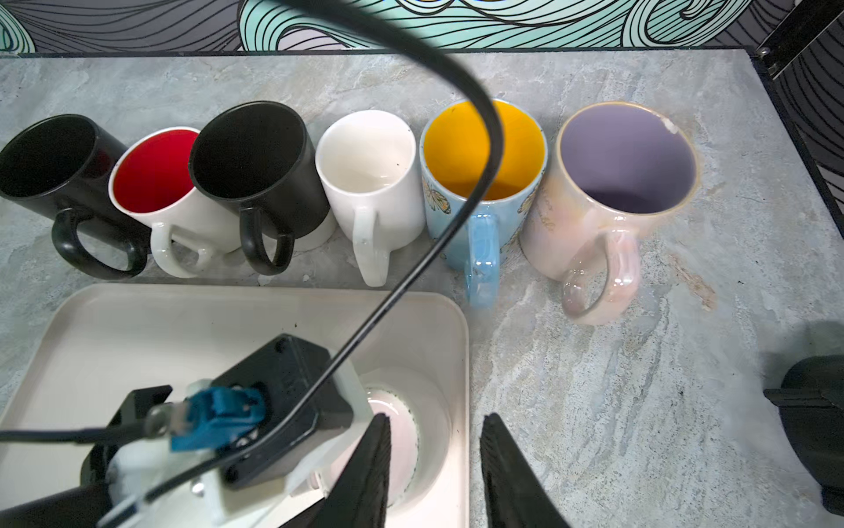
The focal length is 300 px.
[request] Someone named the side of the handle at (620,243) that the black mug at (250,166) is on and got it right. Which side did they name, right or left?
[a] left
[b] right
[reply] a
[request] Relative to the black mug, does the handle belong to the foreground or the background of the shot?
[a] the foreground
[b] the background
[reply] a
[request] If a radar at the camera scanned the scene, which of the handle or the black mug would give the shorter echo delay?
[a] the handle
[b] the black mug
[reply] a
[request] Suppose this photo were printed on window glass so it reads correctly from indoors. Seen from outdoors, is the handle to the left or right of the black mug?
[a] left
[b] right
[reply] a
